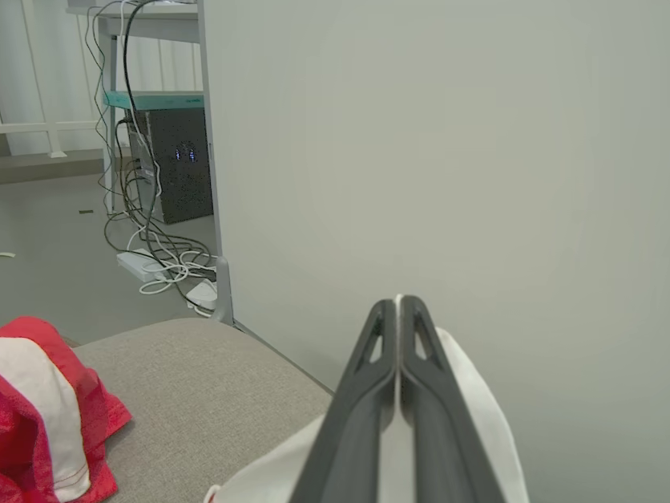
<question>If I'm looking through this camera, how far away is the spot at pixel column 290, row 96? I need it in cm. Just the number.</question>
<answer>68.6</answer>
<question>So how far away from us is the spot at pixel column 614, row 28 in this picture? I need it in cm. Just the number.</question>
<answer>34.1</answer>
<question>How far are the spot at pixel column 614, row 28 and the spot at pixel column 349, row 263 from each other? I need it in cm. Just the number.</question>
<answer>47.4</answer>
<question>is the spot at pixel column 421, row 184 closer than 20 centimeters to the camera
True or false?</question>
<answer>false</answer>
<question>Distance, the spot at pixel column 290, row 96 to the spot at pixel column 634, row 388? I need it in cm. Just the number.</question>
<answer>64.6</answer>
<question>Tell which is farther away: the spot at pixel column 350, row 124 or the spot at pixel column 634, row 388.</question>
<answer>spot at pixel column 350, row 124</answer>
